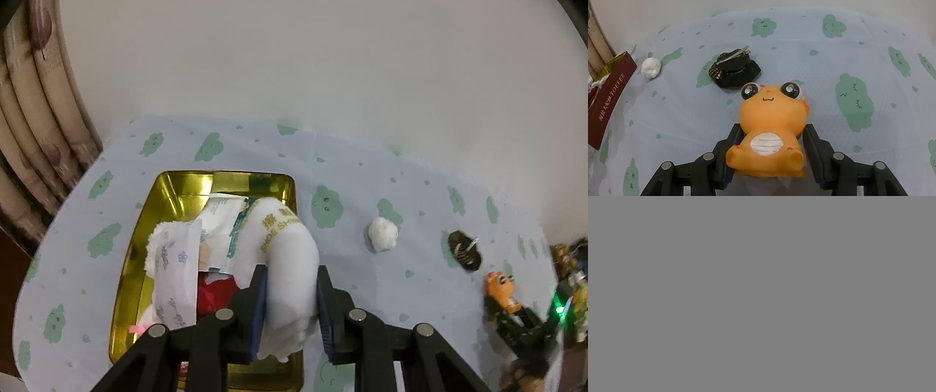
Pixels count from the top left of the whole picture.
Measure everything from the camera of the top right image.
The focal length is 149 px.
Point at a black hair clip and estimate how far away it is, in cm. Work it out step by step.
Position in the image: (735, 70)
Opposite edges: (712, 81), (752, 59)
Size in the image = √((752 - 712)² + (81 - 59)²) = 46 px
Actual size ≈ 5.4 cm
Distance = focal length × actual size / size in the image = 149 × 5.4 / 46 = 17.5 cm
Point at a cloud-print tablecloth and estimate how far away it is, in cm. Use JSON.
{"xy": [822, 61], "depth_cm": 18.0}
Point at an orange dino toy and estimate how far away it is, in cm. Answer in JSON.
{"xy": [772, 119], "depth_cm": 8.9}
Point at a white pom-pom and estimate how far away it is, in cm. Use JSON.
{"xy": [651, 68], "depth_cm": 18.9}
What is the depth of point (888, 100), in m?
0.13
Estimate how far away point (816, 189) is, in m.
0.09
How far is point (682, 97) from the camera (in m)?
0.16
